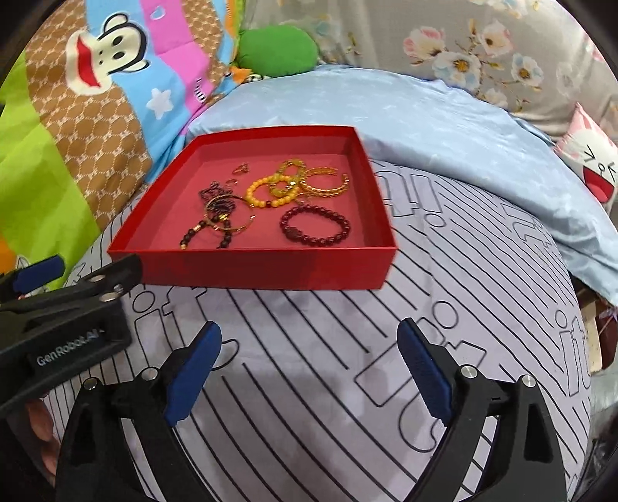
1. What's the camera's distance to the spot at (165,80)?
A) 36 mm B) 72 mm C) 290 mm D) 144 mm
C) 290 mm
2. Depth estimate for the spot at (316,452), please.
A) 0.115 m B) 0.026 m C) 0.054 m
A) 0.115 m
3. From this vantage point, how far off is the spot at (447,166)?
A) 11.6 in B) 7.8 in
A) 11.6 in
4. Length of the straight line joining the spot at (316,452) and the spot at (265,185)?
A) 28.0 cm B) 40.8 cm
A) 28.0 cm
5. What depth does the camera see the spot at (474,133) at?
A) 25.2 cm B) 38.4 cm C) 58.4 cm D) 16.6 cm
B) 38.4 cm
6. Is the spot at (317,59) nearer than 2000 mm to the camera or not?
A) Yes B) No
A) Yes
